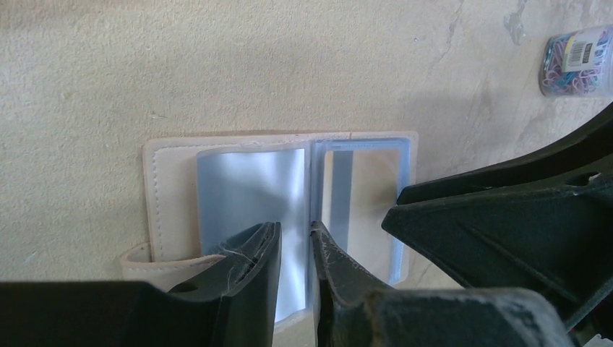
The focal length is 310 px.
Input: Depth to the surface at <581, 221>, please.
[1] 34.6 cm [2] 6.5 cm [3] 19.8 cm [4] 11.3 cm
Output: 4
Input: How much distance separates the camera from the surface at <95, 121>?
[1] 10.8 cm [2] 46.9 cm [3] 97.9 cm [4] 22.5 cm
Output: 1
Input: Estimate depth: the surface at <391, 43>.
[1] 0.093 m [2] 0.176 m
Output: 2
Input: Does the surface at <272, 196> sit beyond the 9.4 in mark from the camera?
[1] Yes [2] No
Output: 2
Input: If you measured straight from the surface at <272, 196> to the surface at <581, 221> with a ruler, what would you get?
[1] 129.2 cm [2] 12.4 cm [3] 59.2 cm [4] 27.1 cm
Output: 2
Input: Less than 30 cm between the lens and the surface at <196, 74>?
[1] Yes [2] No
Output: 1
